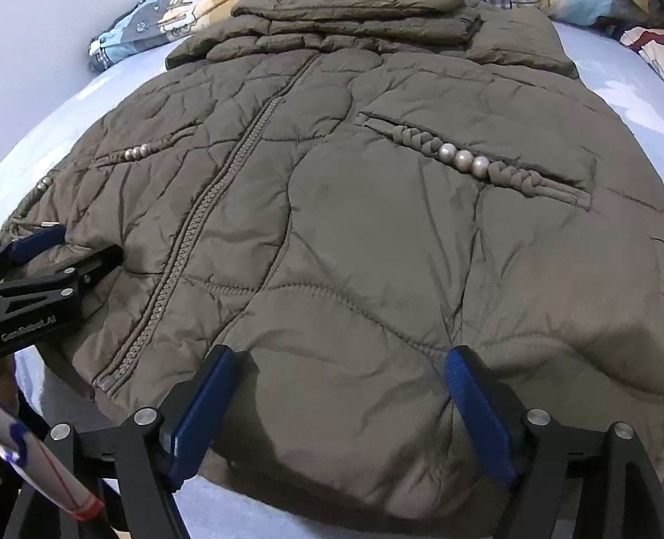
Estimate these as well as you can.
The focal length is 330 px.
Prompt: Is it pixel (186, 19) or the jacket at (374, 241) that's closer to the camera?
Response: The jacket at (374, 241).

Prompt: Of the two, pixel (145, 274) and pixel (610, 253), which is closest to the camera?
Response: Pixel (610, 253).

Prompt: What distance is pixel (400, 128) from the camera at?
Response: 16.2 cm.

